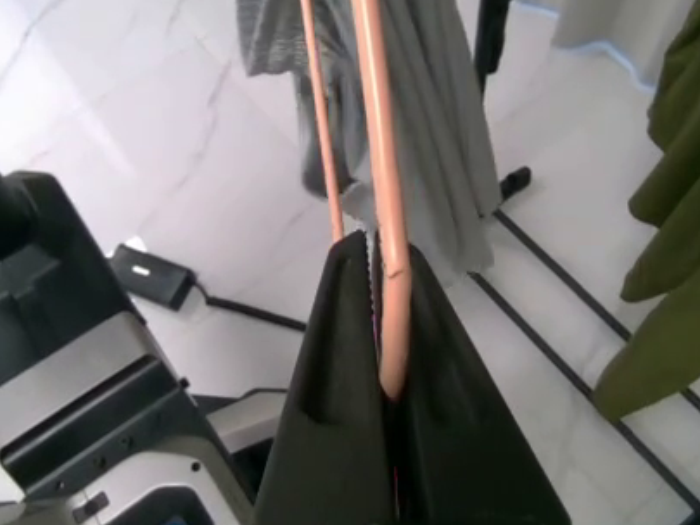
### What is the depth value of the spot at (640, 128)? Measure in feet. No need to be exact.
5 feet from the camera.

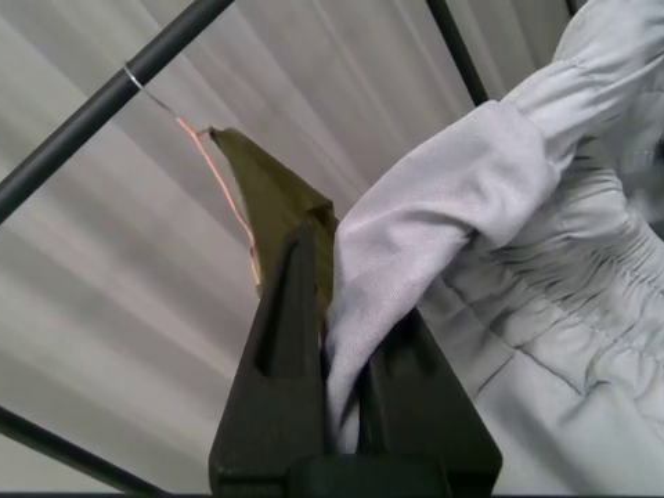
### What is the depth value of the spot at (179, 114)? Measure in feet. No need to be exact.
3 feet from the camera.

